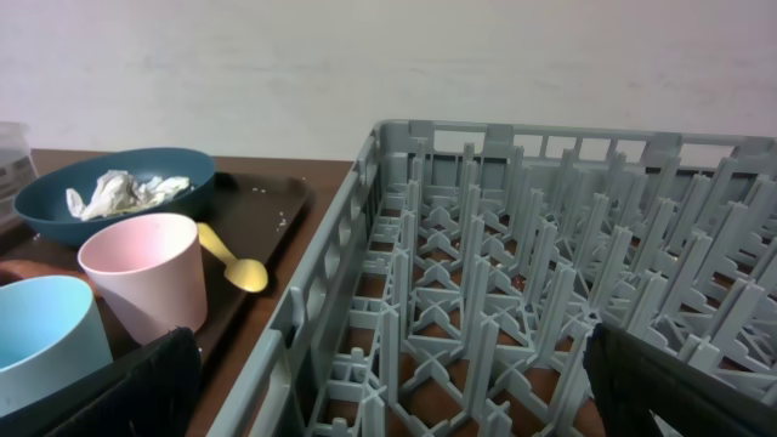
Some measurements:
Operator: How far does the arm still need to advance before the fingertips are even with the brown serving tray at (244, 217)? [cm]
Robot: About 35.7 centimeters
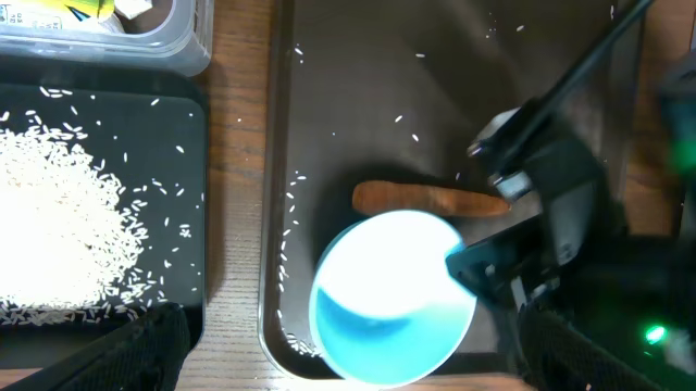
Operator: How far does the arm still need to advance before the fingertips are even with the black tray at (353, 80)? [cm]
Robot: About 20.9 centimeters
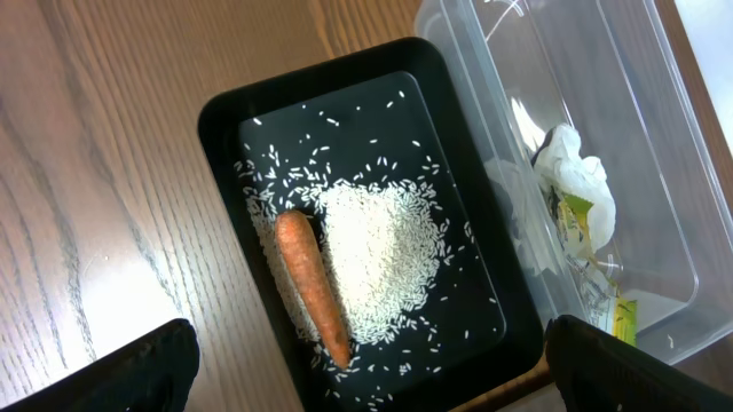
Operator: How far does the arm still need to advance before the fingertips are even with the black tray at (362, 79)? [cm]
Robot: About 24.9 centimeters
